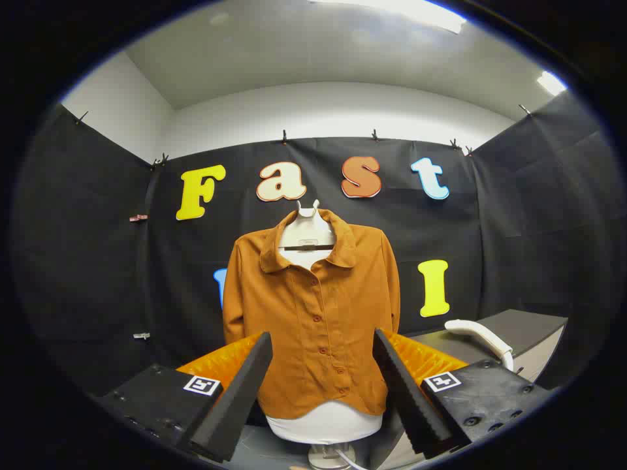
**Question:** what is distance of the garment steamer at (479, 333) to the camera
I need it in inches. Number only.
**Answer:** 13.6

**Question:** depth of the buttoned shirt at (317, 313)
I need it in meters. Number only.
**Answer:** 0.437

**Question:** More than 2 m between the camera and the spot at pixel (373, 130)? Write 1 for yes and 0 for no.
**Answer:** 0

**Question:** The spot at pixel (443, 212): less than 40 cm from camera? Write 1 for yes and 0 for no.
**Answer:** 0

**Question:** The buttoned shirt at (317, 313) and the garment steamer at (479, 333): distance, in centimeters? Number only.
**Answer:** 41.2

